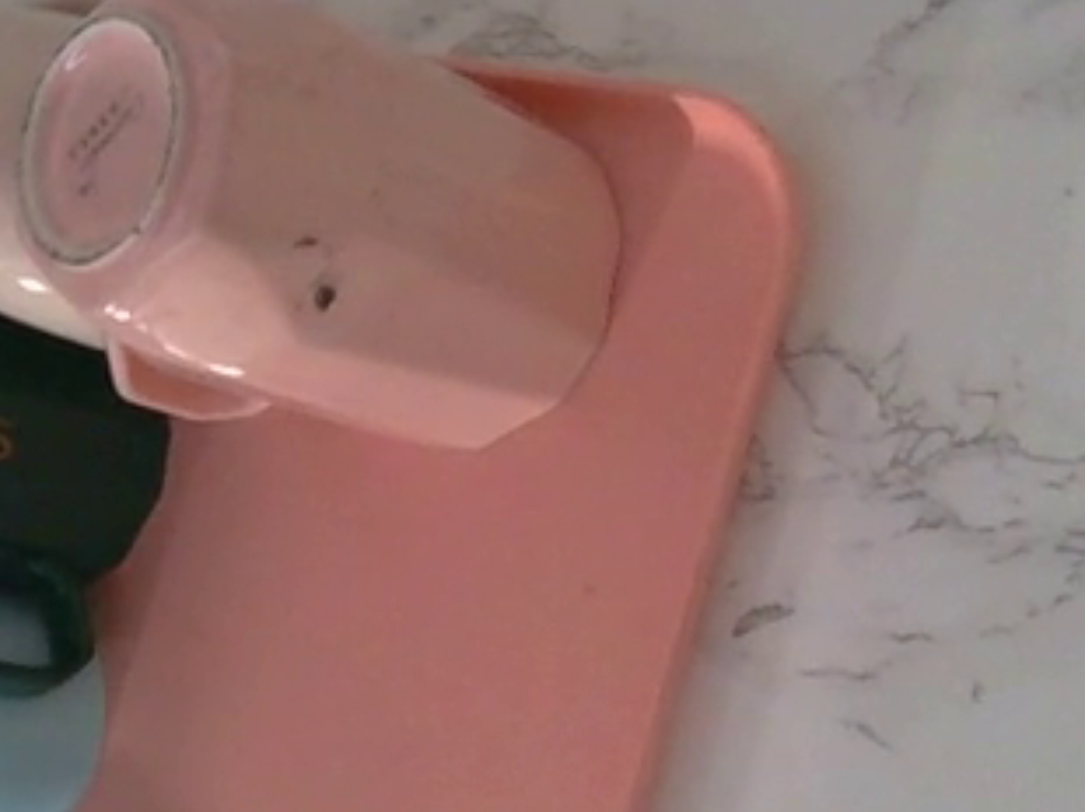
Q: Looking at the frame, which way is the pink tray seen at (x=397, y=659) from the pink mug seen at (x=288, y=211), up or down?
A: Down.
Q: So the gripper opens to 18 centimetres. Is the pink mug seen at (x=288, y=211) too wide for it? Write 1 for yes and 0 for no.
A: 0
Q: Please say which way the pink mug seen at (x=288, y=211) must be moved horizontally for it to be centred in this photo.
A: Right.
